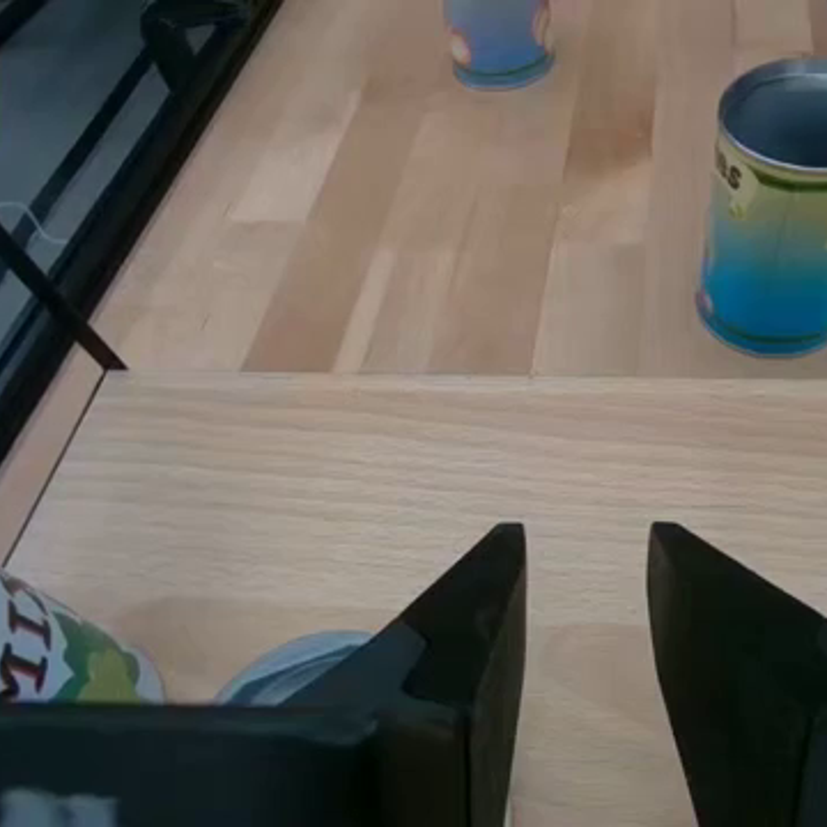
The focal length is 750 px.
Question: left/right + up/down from the gripper axis to the can seen at x=807, y=159
I need it in inches. A rough figure will do. Answer in JSON. Use signs: + is right and down.
Answer: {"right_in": 4, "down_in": -2}

Question: How far does the arm still need to advance before the fingertips are even with the can seen at x=807, y=159 in inches? A rough figure will do. Answer in JSON.
Answer: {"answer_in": 7}

Question: Along the gripper's pointing direction, how far is the fingertip plane from the cylindrical tin seen at x=499, y=42 in inches? A rough figure will do. Answer in JSON.
Answer: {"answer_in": 16}

Question: Which side would I find the cylindrical tin seen at x=499, y=42 on relative to my fingers, left or right? Answer in JSON.
Answer: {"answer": "left"}

Question: What vertical jog, in the tool frame, puts the fingertips in line with the cylindrical tin seen at x=499, y=42 in inches? A rough figure will do. Answer in JSON. Count down as positive.
Answer: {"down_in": -5}

